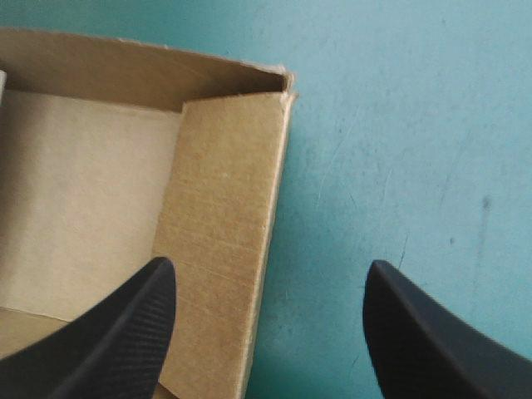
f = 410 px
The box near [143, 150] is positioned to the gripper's left.
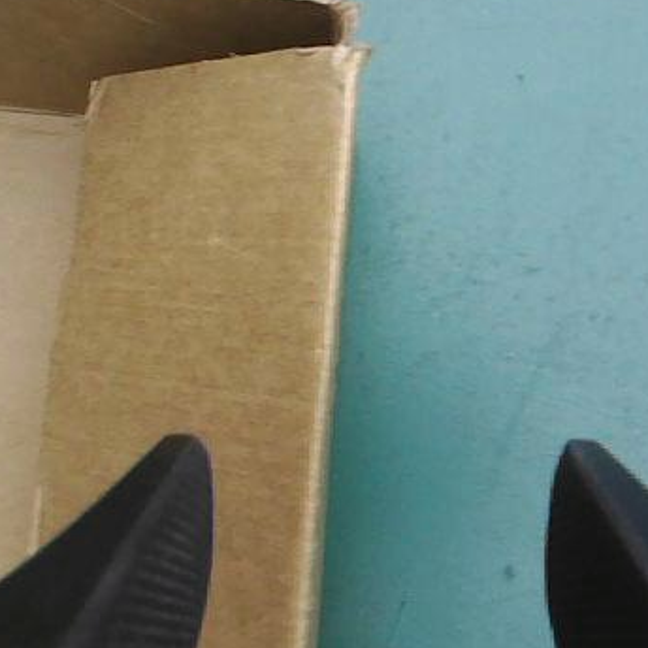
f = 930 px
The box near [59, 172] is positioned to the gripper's left.
